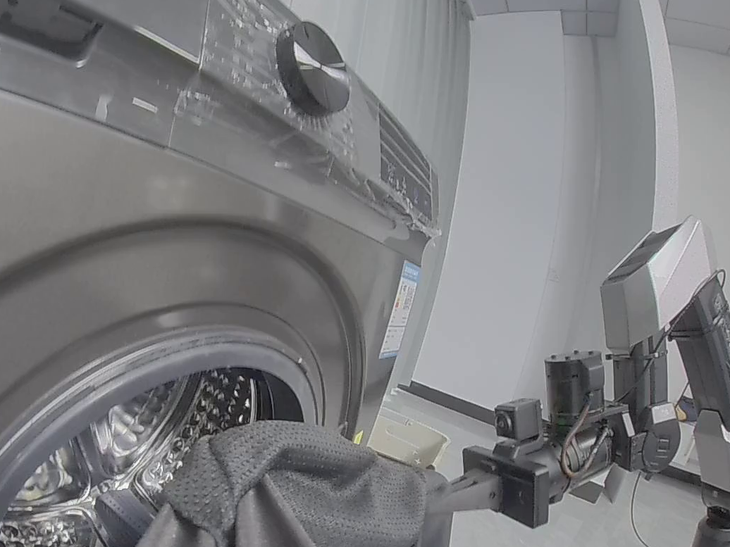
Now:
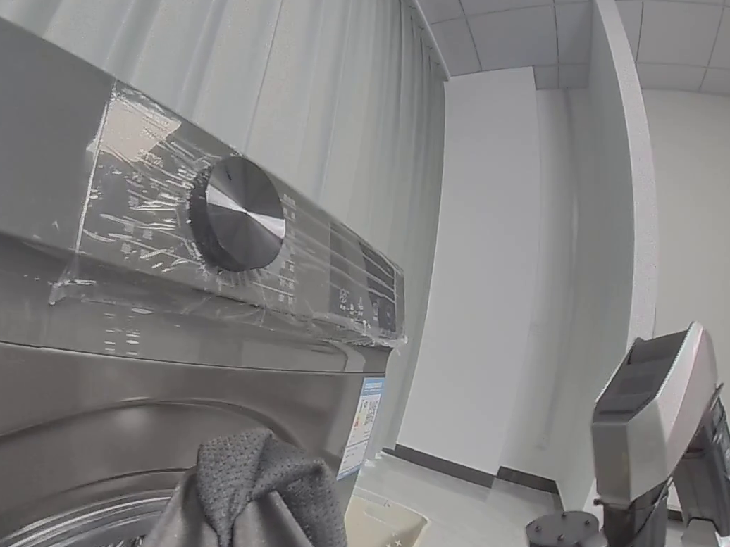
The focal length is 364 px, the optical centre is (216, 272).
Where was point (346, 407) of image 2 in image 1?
[387, 288]
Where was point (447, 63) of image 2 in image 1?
[473, 2]
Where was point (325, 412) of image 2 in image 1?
[371, 286]
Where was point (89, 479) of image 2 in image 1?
[184, 300]
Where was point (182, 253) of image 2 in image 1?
[273, 90]
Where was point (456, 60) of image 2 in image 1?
out of view
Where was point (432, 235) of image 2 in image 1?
[454, 174]
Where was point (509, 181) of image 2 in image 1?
[533, 124]
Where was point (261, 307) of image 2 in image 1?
[330, 155]
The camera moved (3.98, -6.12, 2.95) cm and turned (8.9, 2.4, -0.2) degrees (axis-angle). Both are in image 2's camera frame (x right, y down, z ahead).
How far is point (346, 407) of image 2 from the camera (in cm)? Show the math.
Same point in image 1: (387, 288)
Lens distortion: too large to triangulate
Depth by eye ≈ 32.8 cm
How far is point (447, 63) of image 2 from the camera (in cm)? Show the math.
Same point in image 1: (473, 2)
Lens distortion: too large to triangulate
Depth by eye ≈ 239.0 cm
